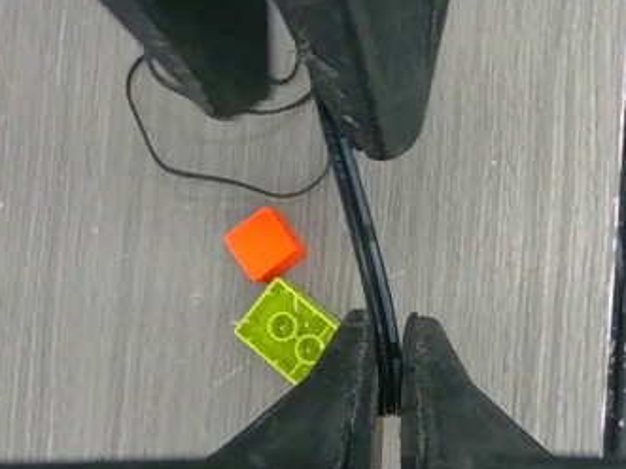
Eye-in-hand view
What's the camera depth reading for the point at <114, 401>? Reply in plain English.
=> The distance from the camera to the point at <114, 401> is 40.6 cm.
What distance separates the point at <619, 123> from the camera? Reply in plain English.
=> The picture puts the point at <619, 123> at a depth of 36.2 cm.
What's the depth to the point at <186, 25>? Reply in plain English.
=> In camera coordinates, the point at <186, 25> has a depth of 11.0 cm.
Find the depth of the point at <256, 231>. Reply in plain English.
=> The camera sees the point at <256, 231> at a depth of 37.2 cm.
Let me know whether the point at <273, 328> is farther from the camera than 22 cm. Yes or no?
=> yes
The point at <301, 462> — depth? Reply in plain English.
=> The camera sees the point at <301, 462> at a depth of 7.9 cm.
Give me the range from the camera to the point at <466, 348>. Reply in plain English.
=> The estimated depth of the point at <466, 348> from the camera is 36.9 cm.
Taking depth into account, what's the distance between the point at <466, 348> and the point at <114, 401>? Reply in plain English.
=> As the crow flies, the point at <466, 348> to the point at <114, 401> is 17.1 cm.
